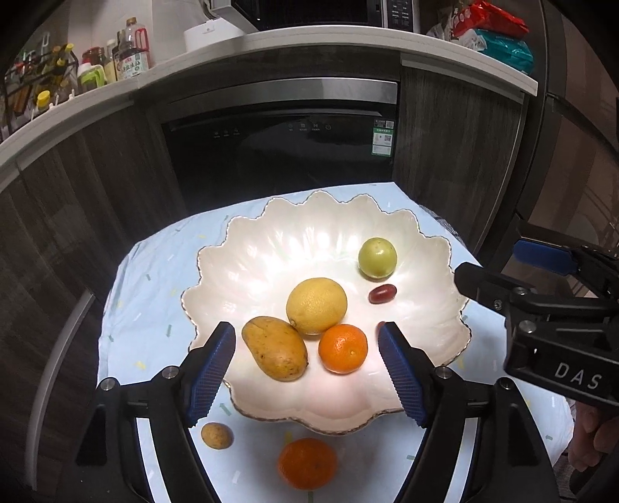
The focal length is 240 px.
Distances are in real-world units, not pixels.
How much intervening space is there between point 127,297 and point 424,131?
63.2 cm

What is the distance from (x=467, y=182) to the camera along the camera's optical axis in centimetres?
46.4

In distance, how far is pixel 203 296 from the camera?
223 millimetres

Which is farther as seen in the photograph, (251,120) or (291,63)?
(251,120)

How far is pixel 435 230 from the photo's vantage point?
0.34m

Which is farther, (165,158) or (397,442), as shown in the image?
(165,158)

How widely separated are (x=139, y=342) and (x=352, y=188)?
44.1 cm

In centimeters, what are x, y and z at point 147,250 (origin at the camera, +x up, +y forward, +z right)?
(2.3, 35.0, -27.8)

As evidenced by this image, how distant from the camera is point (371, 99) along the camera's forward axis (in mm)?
385

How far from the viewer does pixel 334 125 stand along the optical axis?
444 millimetres

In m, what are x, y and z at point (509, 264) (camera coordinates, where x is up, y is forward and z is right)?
(-0.002, 0.459, 0.540)

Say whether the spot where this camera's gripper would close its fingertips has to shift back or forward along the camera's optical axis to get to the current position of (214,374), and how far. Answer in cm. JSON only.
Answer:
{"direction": "back", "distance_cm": 4.7}

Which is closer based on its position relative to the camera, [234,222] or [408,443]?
[408,443]

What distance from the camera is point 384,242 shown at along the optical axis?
26.4 centimetres

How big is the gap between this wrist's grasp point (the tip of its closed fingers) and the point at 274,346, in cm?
7.7

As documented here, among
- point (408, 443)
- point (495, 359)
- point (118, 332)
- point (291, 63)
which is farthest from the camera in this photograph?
point (291, 63)

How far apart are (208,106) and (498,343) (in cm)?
69.3

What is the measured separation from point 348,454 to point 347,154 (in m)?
0.53

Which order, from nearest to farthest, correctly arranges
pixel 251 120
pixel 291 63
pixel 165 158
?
pixel 291 63 → pixel 251 120 → pixel 165 158

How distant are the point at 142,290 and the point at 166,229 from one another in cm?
14.7

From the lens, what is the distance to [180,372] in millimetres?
72

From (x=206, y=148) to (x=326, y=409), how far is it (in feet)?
1.99

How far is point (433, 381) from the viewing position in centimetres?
6.7

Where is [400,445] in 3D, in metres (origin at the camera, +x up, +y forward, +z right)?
(-0.162, 0.154, 0.085)

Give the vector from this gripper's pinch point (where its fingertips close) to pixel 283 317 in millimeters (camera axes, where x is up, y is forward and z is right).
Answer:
(-25, 126, -24)

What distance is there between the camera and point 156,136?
0.49 meters

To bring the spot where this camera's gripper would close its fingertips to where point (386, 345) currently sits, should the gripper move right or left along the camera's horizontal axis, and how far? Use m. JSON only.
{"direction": "right", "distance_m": 0.037}
